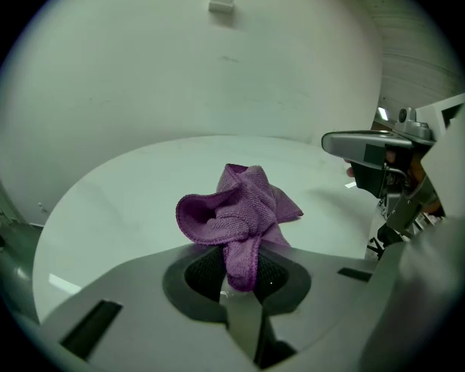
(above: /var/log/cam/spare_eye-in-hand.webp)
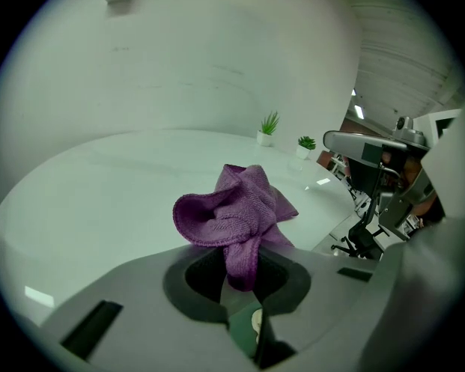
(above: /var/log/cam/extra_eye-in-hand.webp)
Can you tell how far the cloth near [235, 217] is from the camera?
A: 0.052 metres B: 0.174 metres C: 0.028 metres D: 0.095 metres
D: 0.095 metres
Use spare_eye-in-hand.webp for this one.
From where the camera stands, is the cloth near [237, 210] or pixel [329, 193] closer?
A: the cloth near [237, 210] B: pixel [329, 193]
A: the cloth near [237, 210]
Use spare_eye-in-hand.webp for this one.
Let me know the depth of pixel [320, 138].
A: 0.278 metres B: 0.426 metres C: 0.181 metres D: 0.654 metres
D: 0.654 metres
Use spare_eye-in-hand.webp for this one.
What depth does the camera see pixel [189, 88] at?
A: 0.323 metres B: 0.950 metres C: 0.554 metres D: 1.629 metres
A: 0.323 metres
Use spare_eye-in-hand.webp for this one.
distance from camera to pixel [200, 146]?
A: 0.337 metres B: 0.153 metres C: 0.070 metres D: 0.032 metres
A: 0.337 metres
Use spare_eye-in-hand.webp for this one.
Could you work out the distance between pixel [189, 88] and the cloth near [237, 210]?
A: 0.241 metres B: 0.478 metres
B: 0.478 metres
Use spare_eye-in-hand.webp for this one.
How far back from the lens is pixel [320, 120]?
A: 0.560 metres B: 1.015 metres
A: 0.560 metres
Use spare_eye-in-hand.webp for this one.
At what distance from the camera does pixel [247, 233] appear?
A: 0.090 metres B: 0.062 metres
A: 0.090 metres
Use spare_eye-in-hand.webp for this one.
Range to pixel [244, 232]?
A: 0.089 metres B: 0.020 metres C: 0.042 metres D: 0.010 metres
A: 0.089 metres
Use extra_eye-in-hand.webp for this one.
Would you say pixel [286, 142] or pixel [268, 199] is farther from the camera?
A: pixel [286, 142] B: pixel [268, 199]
A: pixel [286, 142]
